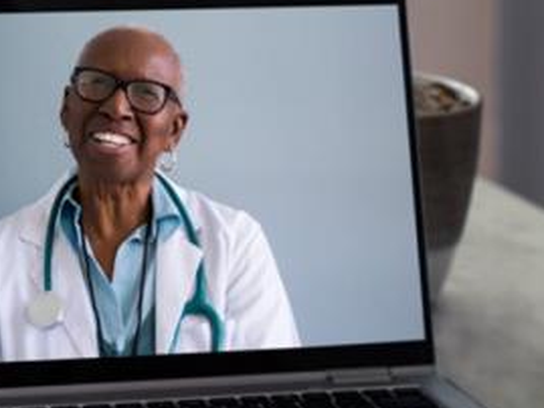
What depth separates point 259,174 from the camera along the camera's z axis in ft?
4.06

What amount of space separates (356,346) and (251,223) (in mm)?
101

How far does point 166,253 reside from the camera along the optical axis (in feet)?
3.92

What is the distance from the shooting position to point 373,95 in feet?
4.24

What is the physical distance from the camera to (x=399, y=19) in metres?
1.30

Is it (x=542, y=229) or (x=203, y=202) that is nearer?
(x=203, y=202)

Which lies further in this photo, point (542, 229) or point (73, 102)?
point (542, 229)

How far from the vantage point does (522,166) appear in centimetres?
353

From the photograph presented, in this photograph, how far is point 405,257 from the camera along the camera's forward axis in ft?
4.14

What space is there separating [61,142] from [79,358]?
13cm

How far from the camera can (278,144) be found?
4.10ft

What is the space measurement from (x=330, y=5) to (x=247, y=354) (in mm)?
239

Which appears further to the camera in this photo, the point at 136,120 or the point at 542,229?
the point at 542,229

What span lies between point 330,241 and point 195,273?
9 centimetres

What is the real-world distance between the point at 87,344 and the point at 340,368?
15cm

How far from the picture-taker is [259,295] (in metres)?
1.22

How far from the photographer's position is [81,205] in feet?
3.93

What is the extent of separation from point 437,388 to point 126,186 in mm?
227

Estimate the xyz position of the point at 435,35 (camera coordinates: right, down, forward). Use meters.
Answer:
(0.28, -0.29, 3.48)

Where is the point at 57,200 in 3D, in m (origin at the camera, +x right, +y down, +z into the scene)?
(-0.13, 0.00, 1.20)

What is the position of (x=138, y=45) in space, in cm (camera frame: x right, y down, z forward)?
(-8, -10, 125)
